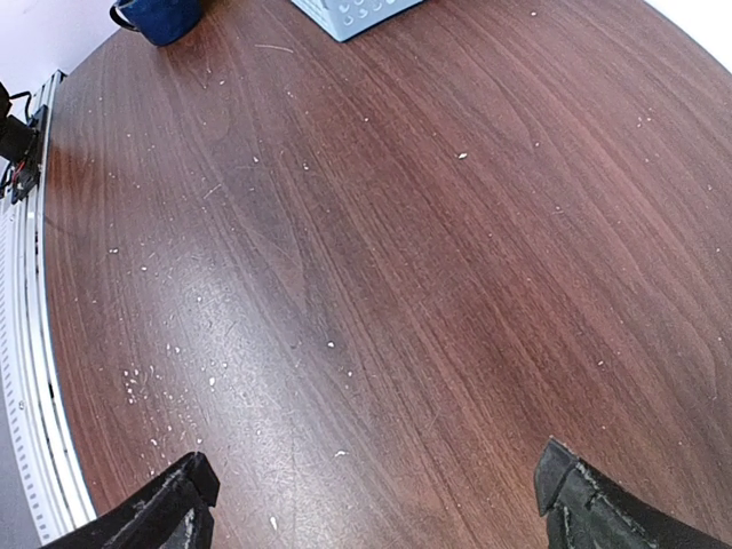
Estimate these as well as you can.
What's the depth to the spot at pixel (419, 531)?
Relative to the camera, the spot at pixel (419, 531) sits at a depth of 7.4 inches.

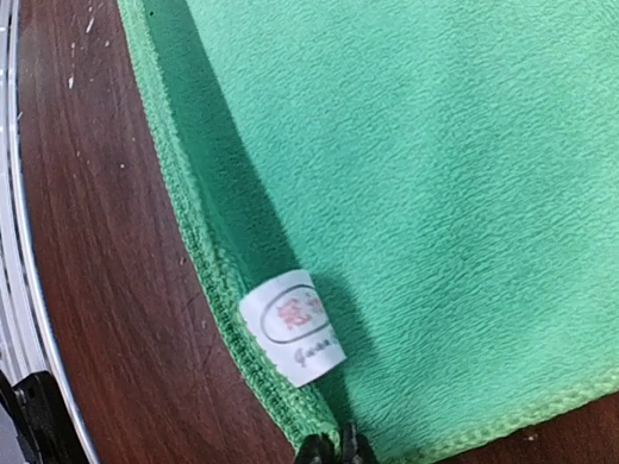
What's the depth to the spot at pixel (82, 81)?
Relative to the camera, the spot at pixel (82, 81) sits at a depth of 6.9 inches.

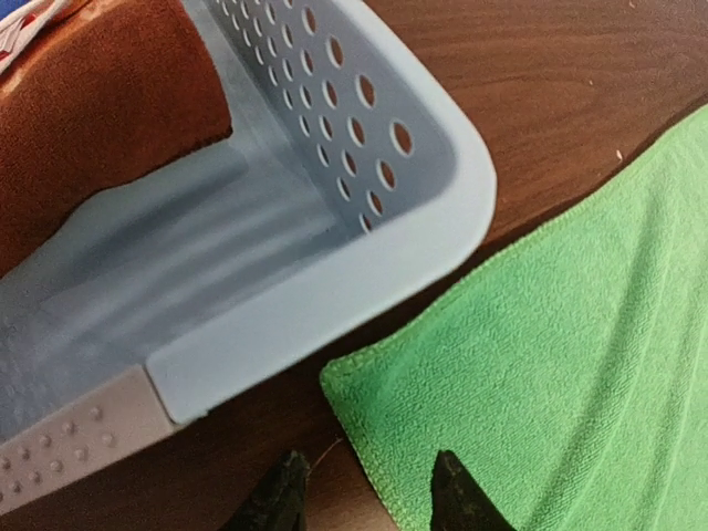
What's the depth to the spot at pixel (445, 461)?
Relative to the camera, the spot at pixel (445, 461) sits at a depth of 3.3 inches.

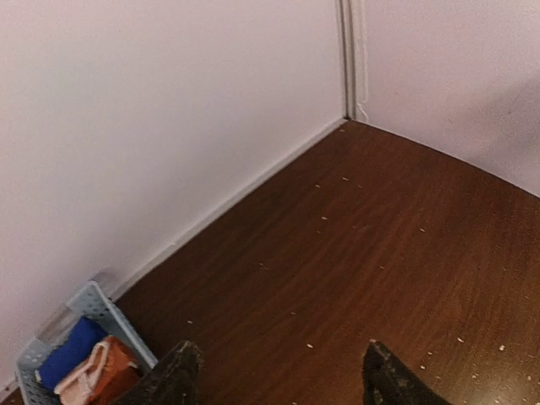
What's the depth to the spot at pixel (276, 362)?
Relative to the camera, the spot at pixel (276, 362) sits at a depth of 13.0 inches.

